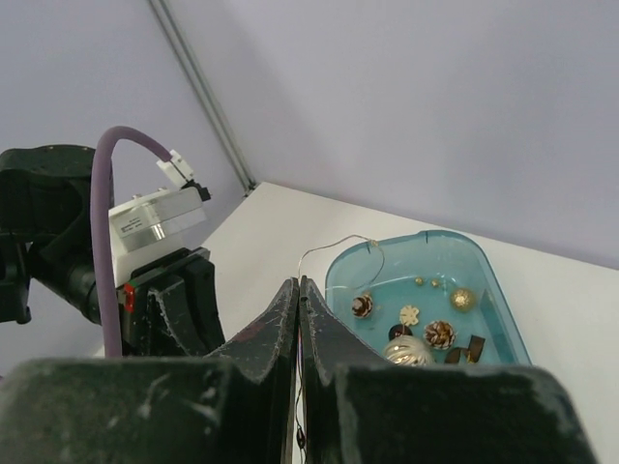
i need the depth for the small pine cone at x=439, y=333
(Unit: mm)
555
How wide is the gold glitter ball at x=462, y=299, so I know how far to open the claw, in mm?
36
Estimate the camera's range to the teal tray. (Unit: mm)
635
